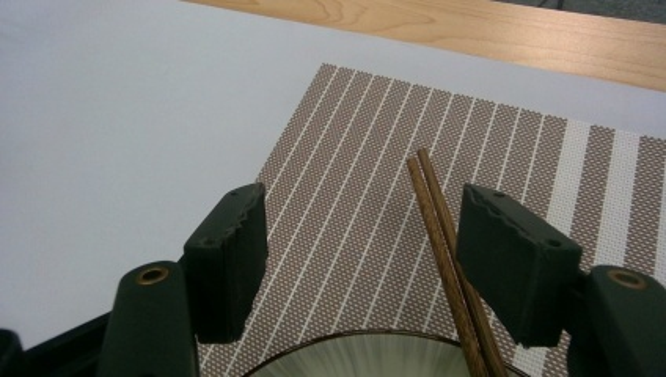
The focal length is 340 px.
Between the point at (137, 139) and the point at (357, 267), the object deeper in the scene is the point at (137, 139).
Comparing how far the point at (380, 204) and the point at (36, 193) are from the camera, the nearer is the point at (380, 204).
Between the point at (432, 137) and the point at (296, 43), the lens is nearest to the point at (432, 137).
